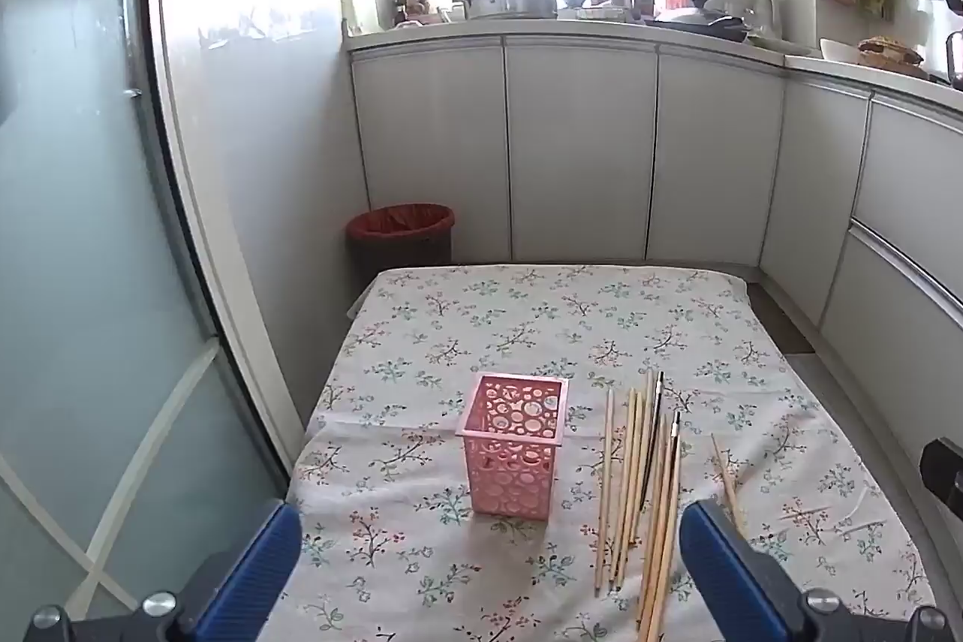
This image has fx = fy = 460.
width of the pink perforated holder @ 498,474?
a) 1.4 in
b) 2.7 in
b
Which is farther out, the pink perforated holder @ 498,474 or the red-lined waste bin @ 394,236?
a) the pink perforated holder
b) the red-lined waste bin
b
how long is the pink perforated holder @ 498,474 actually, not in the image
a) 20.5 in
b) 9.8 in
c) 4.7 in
c
